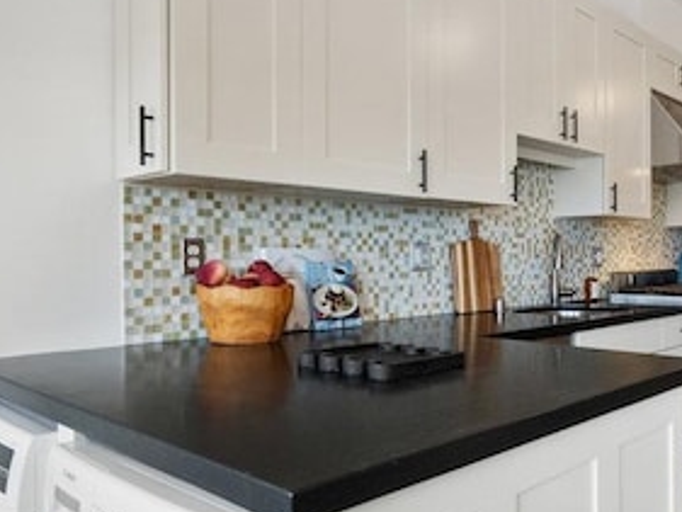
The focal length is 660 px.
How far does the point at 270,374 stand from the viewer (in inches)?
57.6

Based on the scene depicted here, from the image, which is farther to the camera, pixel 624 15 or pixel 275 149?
pixel 624 15

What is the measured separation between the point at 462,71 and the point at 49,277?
4.67 feet

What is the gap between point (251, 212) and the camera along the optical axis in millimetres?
2223

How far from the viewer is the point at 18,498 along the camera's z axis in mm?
1260

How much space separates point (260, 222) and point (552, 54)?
143 cm

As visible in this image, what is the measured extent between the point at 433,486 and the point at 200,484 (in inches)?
11.3

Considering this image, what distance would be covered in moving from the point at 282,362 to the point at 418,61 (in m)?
1.13

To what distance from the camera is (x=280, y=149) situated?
190cm

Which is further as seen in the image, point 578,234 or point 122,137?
point 578,234

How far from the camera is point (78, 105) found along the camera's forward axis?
194cm

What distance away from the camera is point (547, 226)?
3252mm

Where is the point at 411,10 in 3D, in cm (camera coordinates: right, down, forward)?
(24, -80, 217)

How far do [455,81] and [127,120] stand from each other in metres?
1.07

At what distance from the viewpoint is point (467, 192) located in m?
2.35

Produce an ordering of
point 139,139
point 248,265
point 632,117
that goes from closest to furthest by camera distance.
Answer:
1. point 139,139
2. point 248,265
3. point 632,117

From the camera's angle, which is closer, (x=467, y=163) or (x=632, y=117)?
(x=467, y=163)

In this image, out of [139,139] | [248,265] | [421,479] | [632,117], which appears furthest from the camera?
[632,117]

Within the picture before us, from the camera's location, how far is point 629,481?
122 cm

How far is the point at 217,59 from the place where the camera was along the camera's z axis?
179 cm

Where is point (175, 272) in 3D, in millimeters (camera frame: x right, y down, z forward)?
(-446, 48, 2086)

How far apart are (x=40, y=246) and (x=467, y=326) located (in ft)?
4.27

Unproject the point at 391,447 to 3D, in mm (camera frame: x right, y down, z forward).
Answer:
(71, 243, 854)
